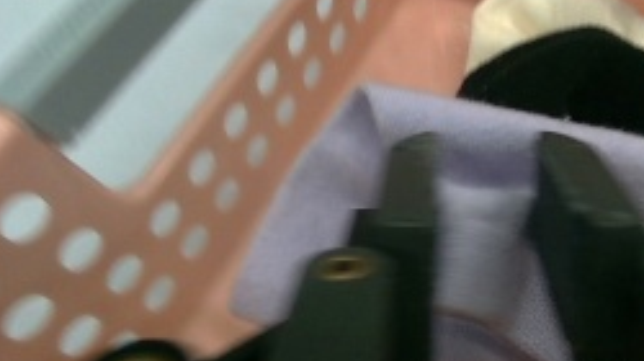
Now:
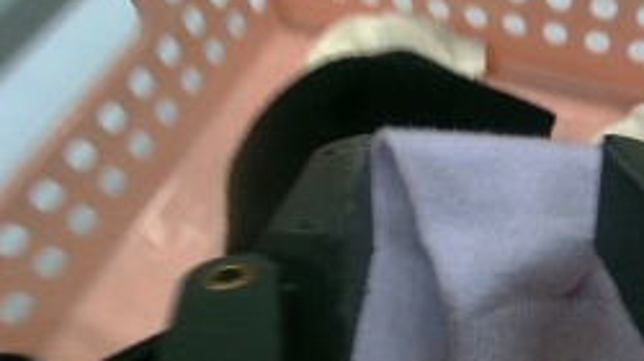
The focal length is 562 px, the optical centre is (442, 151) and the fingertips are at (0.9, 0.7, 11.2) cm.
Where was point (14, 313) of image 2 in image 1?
[159, 298]
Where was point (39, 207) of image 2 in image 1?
[194, 182]
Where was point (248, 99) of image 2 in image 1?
[385, 63]
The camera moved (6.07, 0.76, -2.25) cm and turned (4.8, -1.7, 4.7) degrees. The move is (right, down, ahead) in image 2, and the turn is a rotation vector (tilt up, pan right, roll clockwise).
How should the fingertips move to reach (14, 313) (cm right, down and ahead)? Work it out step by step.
In image 1: (159, 298)
Lens distortion: small
Corrected for the turn = (159, 298) rotated by (-4.8, 1.7, -4.7) degrees = (187, 370)
Disparity in x = 187 - 14 = 173 px
Pixels from centre = 187 - 442 = -255 px
Depth = (focal length × move right - pixels from centre × move ahead) / disparity = (562 × 6.07 - (-255) × (-2.25)) / 173 = (3411.34 - 573.75) / 173 = 2837.59 / 173 = 16.4 cm
Right of the camera = (x - centre x) × depth / focal length = (14 - 442) × 16.4 / 562 = -12.5 cm
Down from the camera = (y - centre y) × depth / focal length = (313 - 151) × 16.4 / 562 = 4.7 cm
From the fingertips = (right, down, depth) - fingertips = (-12.5, 4.7, 16.4) - (0.9, 0.7, 11.2) = (-13.4, 4.0, 5.2) cm
Between the fingers? no
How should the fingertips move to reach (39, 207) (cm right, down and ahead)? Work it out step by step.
In image 1: (194, 182)
Lens distortion: small
Corrected for the turn = (194, 182) rotated by (-4.8, 1.7, -4.7) degrees = (217, 248)
Disparity in x = 217 - 39 = 178 px
Pixels from centre = 217 - 442 = -225 px
Depth = (focal length × move right - pixels from centre × move ahead) / disparity = (562 × 6.07 - (-225) × (-2.25)) / 178 = (3411.34 - 506.25) / 178 = 2905.09 / 178 = 16.3 cm
Right of the camera = (x - centre x) × depth / focal length = (39 - 442) × 16.3 / 562 = -11.7 cm
Down from the camera = (y - centre y) × depth / focal length = (207 - 151) × 16.3 / 562 = 1.6 cm
From the fingertips = (right, down, depth) - fingertips = (-11.7, 1.6, 16.3) - (0.9, 0.7, 11.2) = (-12.6, 0.9, 5.1) cm
Between the fingers? no
